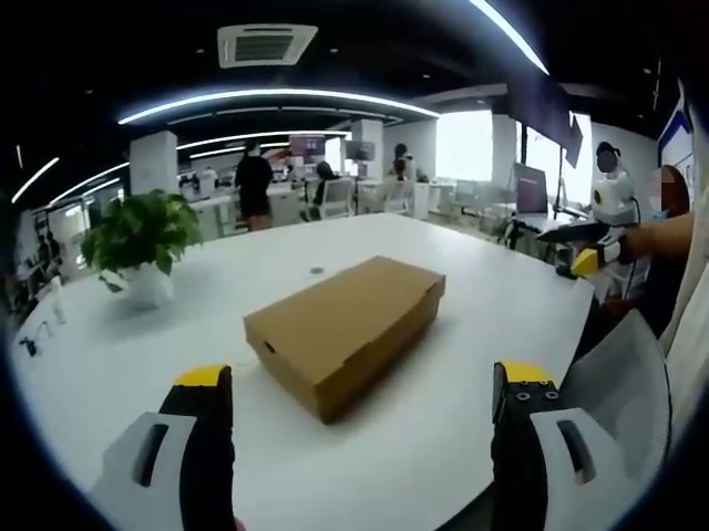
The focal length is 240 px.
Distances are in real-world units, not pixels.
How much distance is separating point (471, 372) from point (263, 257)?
0.692 m

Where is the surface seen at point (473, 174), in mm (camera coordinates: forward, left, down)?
(4597, -2493, -2025)

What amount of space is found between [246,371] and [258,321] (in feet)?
0.333

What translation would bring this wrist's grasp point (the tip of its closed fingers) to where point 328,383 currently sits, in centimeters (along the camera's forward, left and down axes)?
(8.4, 3.2, 6.8)

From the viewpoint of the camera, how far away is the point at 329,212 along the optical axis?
9.427 feet

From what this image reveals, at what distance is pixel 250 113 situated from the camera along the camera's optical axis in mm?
4290

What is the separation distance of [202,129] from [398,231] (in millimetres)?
6400

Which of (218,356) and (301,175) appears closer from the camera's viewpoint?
(218,356)

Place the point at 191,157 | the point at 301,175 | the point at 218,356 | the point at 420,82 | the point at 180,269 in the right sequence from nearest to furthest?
the point at 218,356
the point at 180,269
the point at 301,175
the point at 420,82
the point at 191,157

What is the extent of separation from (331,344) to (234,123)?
21.935ft

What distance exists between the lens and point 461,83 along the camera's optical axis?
325.2 cm

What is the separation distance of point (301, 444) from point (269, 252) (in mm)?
672

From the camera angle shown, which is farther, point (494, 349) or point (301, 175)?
point (301, 175)

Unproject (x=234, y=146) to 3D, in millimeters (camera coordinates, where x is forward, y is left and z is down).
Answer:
(5225, 3600, -3278)

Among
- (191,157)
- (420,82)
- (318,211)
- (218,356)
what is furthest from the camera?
(191,157)

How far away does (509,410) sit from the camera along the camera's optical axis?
62 millimetres

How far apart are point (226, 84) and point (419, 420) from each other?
4593 millimetres

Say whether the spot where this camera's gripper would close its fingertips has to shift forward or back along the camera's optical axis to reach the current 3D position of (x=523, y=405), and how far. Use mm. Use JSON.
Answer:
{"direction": "back", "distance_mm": 62}

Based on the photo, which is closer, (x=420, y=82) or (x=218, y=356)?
(x=218, y=356)

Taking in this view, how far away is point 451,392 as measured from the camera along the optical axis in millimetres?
268

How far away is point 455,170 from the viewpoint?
4941mm

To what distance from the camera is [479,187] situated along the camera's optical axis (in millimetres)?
4239

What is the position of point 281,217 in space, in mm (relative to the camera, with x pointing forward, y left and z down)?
(3058, 1122, -642)

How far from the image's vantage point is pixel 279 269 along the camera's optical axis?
0.648m

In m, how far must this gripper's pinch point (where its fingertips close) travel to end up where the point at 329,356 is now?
0.117

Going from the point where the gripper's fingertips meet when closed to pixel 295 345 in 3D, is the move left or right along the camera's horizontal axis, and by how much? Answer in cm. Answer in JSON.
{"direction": "left", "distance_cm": 7.3}

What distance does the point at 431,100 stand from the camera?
4117mm
